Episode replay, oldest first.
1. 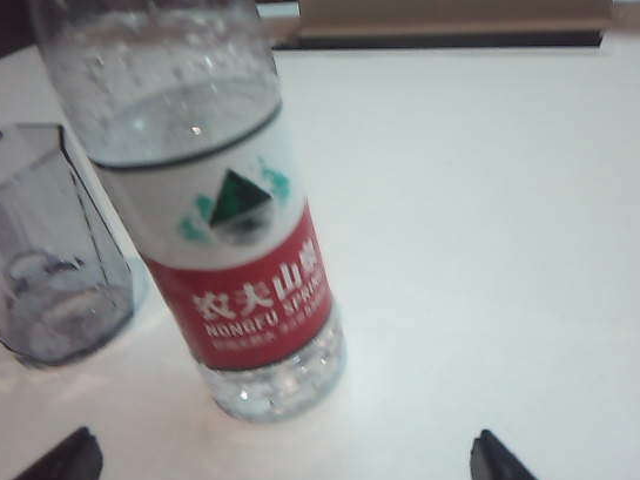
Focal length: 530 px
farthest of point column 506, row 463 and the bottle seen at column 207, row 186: the bottle seen at column 207, row 186
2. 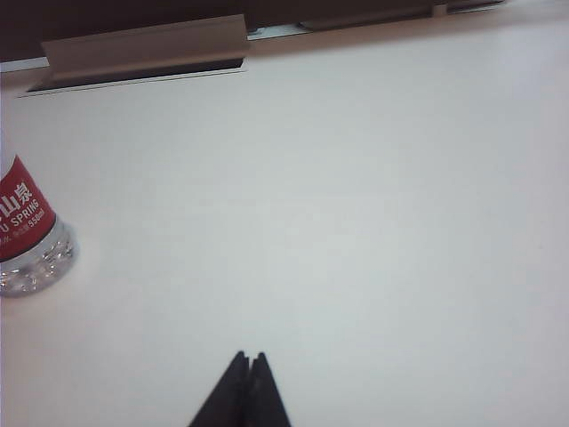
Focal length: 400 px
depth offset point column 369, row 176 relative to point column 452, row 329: 4.9 inches
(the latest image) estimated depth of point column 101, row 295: 11.1 inches
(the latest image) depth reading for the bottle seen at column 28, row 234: 10.5 inches
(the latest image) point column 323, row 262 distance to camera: 10.9 inches
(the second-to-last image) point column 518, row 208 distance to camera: 12.2 inches
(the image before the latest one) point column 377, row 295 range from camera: 10.7 inches
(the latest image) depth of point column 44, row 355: 9.8 inches
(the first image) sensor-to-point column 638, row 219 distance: 11.1 inches
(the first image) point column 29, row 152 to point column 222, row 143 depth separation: 4.5 inches
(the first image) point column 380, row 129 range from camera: 16.9 inches
